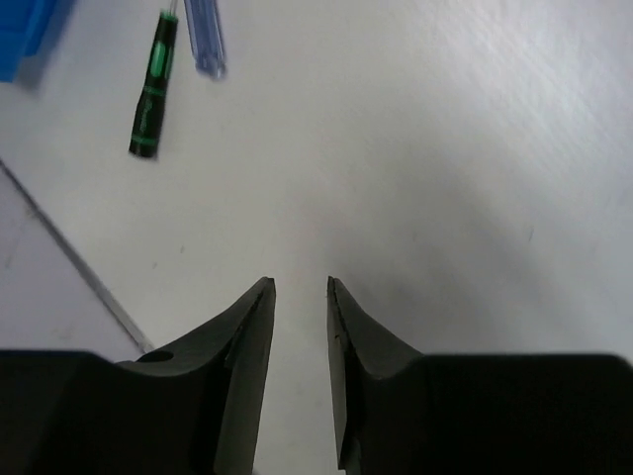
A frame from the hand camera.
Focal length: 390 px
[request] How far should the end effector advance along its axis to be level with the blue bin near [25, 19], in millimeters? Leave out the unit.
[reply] 211
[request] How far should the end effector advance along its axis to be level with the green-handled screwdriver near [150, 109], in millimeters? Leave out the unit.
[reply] 156
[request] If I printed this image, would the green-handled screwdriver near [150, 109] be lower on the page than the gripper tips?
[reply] No
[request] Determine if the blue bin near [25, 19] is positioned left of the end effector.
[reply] Yes
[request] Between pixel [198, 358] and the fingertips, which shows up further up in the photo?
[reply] The fingertips
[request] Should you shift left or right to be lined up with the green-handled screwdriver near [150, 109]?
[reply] left
